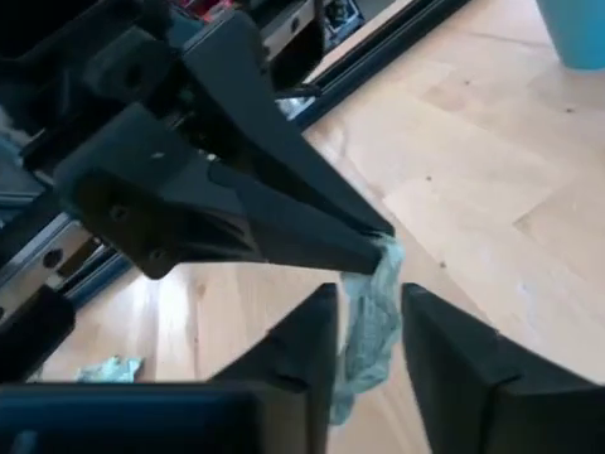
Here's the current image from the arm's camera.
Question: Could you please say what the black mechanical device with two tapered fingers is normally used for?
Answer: Grasping and picking up objects

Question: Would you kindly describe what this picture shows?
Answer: A black robotic gripper pinches a crumpled pale green wrapper above a light wooden surface, with a similar crumpled piece at the lower left, a metal rail behind the gripper and part of a teal container at the top right.

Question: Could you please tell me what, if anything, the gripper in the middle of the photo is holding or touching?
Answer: A crumpled pale green wrapper

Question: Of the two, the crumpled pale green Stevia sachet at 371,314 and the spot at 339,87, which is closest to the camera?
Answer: the crumpled pale green Stevia sachet at 371,314

